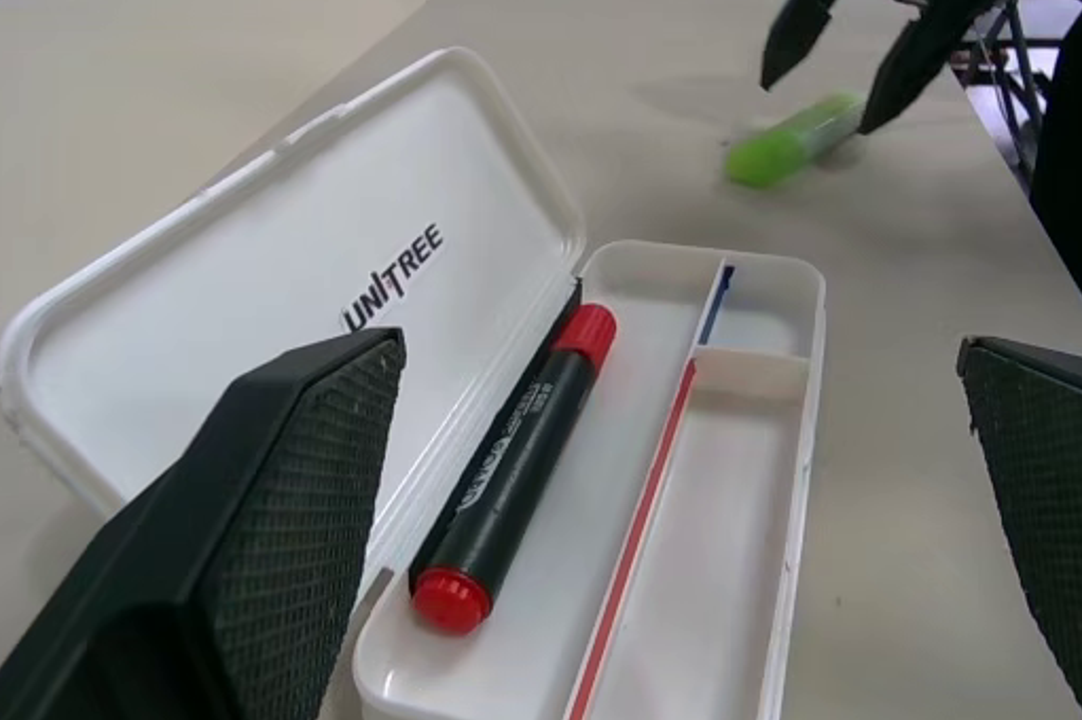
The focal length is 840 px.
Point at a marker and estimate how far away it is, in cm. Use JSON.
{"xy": [462, 581], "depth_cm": 18.8}
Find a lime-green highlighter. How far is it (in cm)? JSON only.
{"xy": [790, 145], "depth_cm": 39.3}
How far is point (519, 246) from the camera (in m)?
0.291
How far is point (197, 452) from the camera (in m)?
0.068
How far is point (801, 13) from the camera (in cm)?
38.4
